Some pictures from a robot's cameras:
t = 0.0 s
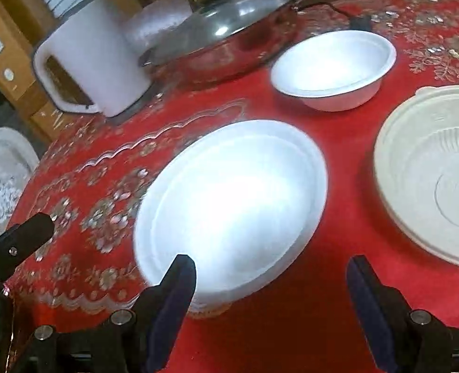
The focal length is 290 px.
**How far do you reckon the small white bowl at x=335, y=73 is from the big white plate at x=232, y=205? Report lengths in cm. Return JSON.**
{"result_cm": 19.2}

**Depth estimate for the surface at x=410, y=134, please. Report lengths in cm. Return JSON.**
{"result_cm": 18.1}

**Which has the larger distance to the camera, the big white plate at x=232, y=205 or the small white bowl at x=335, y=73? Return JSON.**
{"result": "small white bowl"}

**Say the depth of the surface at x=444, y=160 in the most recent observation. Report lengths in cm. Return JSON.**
{"result_cm": 18.1}

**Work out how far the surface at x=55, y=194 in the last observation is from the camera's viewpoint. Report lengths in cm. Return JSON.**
{"result_cm": 50.9}

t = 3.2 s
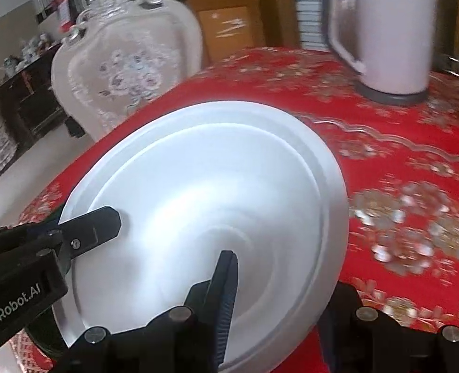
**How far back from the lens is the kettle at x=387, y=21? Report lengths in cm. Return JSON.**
{"result_cm": 32.2}

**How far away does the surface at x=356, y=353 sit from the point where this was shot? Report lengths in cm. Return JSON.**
{"result_cm": 6.4}

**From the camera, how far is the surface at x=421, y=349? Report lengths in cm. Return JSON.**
{"result_cm": 5.9}

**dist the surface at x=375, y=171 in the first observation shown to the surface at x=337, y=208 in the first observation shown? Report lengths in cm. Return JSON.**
{"result_cm": 5.8}

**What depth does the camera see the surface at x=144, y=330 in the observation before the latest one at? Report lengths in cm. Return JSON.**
{"result_cm": 7.5}

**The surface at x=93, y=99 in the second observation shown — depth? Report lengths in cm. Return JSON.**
{"result_cm": 80.0}

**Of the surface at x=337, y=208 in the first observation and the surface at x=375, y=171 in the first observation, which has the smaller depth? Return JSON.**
{"result": "surface at x=375, y=171 in the first observation"}

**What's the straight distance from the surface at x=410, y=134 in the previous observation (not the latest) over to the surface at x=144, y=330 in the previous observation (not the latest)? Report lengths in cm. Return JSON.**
{"result_cm": 20.7}

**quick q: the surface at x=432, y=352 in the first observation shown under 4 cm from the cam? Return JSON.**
{"result": false}

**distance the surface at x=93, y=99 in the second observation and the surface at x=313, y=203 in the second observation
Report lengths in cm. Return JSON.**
{"result_cm": 86.4}

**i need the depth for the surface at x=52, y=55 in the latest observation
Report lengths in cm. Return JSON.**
{"result_cm": 255.2}

